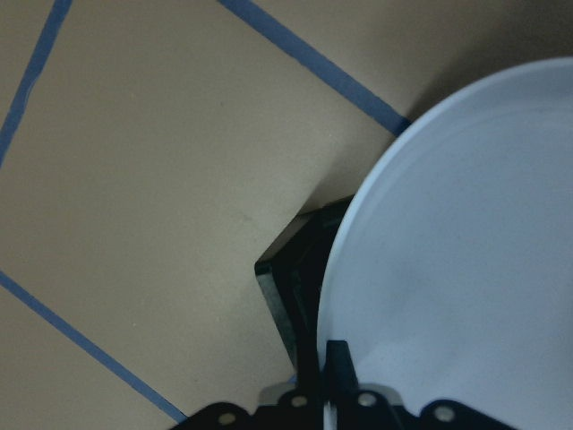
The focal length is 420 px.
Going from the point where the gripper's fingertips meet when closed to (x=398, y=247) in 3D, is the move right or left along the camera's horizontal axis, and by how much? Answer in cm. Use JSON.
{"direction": "right", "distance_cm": 3.4}

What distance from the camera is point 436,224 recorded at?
175 mm

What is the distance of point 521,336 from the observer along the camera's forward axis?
186mm

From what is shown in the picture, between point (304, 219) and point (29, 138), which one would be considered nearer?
point (304, 219)

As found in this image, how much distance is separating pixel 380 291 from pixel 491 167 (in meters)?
0.07

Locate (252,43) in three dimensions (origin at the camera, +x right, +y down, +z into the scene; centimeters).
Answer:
(-1.9, -8.7, 20.9)

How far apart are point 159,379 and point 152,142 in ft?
0.51

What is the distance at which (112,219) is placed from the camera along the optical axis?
25.2 centimetres

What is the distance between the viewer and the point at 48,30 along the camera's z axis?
9.06 inches

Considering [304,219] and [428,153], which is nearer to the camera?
[428,153]

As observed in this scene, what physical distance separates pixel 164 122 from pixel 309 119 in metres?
0.08

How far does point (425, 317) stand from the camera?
0.18 m

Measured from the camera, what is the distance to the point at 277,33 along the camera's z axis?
20.5cm

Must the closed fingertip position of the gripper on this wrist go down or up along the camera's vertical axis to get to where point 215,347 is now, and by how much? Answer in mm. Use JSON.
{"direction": "down", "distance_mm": 24}

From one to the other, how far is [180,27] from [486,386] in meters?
0.23

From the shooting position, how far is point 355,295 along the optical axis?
17.3 cm

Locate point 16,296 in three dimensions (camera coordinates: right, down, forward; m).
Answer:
(-0.186, 0.054, 0.283)

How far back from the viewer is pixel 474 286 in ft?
0.60

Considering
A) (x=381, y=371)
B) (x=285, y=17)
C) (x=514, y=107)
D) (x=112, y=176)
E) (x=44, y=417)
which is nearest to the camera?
(x=514, y=107)

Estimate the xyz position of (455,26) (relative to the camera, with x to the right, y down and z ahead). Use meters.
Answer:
(0.075, -0.086, 0.188)

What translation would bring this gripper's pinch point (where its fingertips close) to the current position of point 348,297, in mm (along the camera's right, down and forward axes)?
(12, -24, 11)

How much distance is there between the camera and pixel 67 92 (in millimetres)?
237

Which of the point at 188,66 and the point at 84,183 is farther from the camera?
the point at 84,183

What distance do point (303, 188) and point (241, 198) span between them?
36 mm

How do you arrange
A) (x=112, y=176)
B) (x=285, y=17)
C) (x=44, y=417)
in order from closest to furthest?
(x=285, y=17) < (x=112, y=176) < (x=44, y=417)

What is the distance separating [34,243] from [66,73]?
0.366ft

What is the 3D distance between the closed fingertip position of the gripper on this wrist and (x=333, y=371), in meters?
0.03
